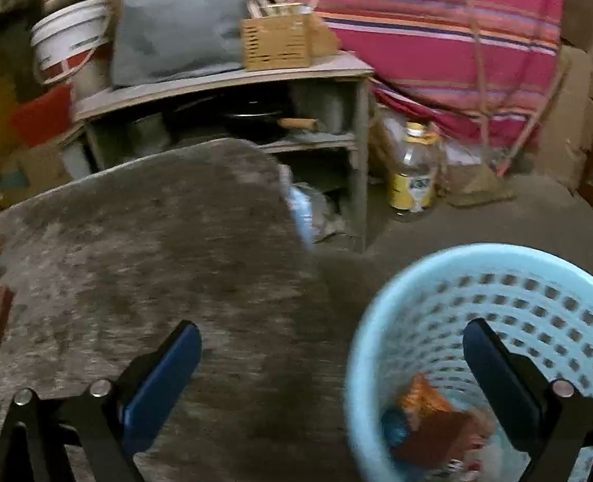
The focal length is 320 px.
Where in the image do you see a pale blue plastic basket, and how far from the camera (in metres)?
[512,271], 0.231 metres

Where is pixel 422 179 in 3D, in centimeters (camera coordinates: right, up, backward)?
(41.2, 20.2, -98.5)

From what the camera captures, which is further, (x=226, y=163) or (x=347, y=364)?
(x=226, y=163)

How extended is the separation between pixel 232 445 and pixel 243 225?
19.3 centimetres

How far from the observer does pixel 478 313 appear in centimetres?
26.3

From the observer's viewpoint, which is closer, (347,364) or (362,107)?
(347,364)

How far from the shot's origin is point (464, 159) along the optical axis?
1.21 m

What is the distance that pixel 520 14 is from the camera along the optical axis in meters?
0.80

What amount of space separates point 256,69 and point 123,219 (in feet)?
1.70

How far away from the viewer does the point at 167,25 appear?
63.2cm

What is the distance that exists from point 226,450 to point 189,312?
0.11m

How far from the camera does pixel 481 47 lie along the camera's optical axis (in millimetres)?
911

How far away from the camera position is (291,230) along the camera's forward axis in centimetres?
30.9

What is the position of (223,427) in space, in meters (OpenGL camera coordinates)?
(-0.043, -0.105, -0.156)

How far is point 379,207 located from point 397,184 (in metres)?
0.14

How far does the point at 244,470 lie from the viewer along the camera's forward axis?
136mm

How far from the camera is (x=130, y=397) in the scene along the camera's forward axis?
6.8 cm

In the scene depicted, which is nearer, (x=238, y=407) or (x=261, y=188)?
(x=238, y=407)
